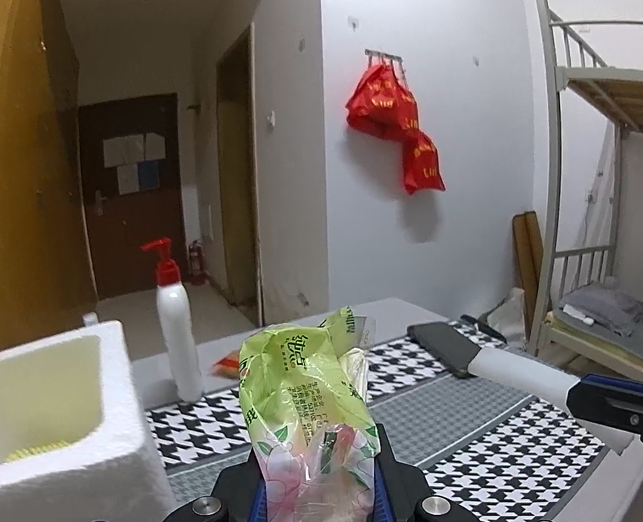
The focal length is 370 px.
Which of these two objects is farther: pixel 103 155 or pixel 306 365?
pixel 103 155

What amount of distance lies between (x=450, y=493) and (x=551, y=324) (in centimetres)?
135.6

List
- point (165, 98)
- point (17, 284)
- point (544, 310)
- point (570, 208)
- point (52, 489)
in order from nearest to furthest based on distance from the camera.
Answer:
point (52, 489), point (17, 284), point (544, 310), point (570, 208), point (165, 98)

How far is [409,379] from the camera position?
0.47m

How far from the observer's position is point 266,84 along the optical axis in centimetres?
189.1

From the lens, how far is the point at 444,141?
5.780ft

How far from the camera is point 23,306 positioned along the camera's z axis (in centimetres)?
113.4

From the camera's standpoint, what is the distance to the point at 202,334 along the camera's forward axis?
251.0cm

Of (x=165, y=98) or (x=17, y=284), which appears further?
(x=165, y=98)

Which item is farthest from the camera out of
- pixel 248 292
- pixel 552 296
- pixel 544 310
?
pixel 248 292

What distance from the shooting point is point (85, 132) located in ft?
10.10

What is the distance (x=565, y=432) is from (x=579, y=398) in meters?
0.27

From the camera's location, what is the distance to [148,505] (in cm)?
12.1

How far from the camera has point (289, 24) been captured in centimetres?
157.6

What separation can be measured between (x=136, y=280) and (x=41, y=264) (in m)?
2.16

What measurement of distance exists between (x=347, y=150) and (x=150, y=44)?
3.08 meters

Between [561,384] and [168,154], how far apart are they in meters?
3.99

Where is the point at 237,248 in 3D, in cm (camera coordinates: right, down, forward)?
(-67.2, -11.1, 294.6)

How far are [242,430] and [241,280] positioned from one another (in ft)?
8.82

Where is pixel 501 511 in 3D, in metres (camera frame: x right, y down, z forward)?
(0.157, 0.203, 0.235)

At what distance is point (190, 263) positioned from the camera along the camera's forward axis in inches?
147.86

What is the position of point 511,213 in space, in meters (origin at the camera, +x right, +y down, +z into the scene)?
(1.192, -0.350, 2.144)

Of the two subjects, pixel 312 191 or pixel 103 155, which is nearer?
pixel 312 191
